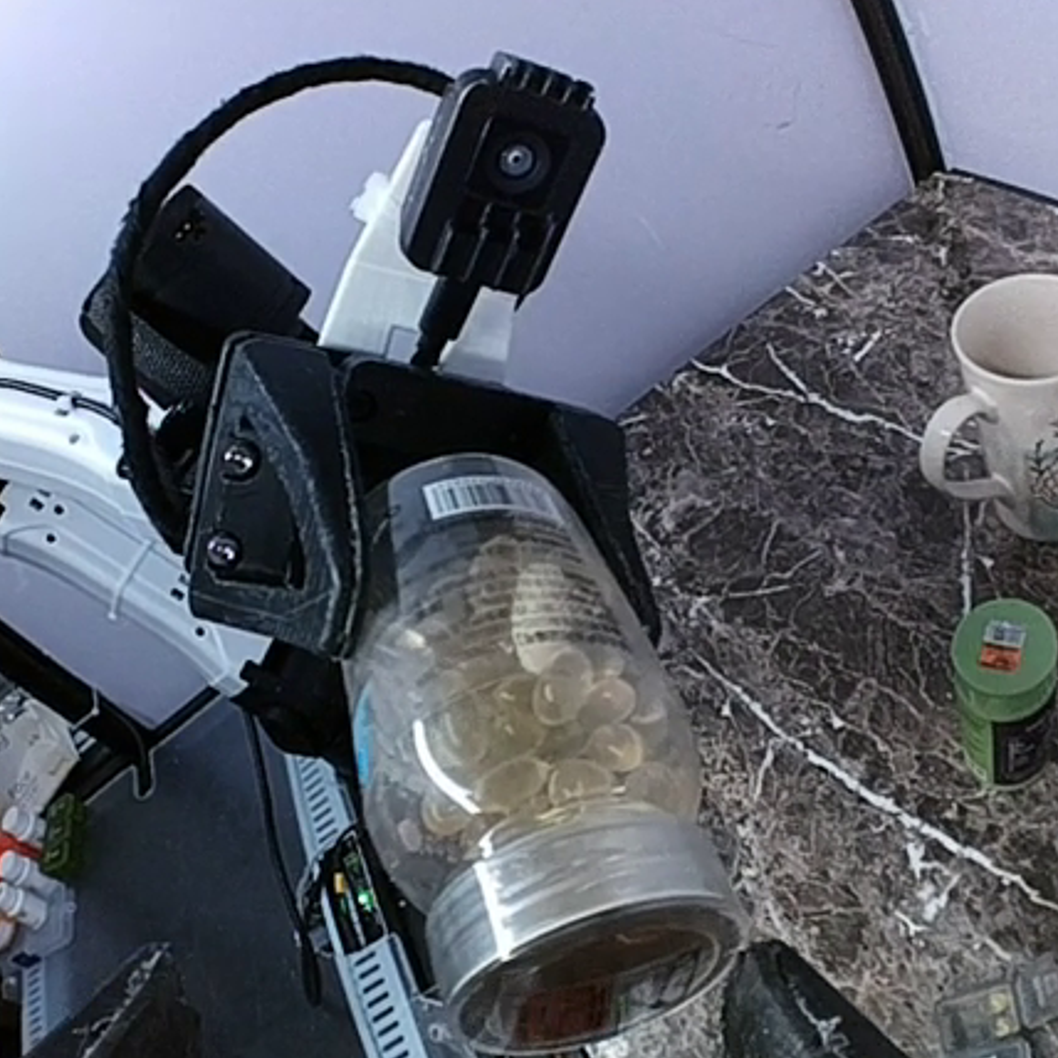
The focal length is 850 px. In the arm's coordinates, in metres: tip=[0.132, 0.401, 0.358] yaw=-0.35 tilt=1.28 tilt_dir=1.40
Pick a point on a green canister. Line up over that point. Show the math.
Green canister: pixel (1007, 641)
Going straight down, the gripper lands at: (461, 992)
Error right in the picture ≈ 0.130 m
Error up in the picture ≈ 0.168 m
Picture right, in the arm's axes = (cos(yaw), sin(yaw)) = (cos(-0.35), sin(-0.35)) = (0.939, -0.343)
Picture up, in the arm's axes = (-sin(yaw), cos(yaw)) = (0.343, 0.939)
Move = error right * picture right + error up * picture up = 0.130 * (0.939, -0.343) + 0.168 * (0.343, 0.939) = (0.180, 0.113) m
Goal = tip + move = (0.132, 0.401) + (0.180, 0.113) = (0.312, 0.514) m
Length of the move = sqrt(0.180^2 + 0.113^2) = 0.213 m
Already lined up (within 0.02 m)? 0.213 >= 0.02, so no
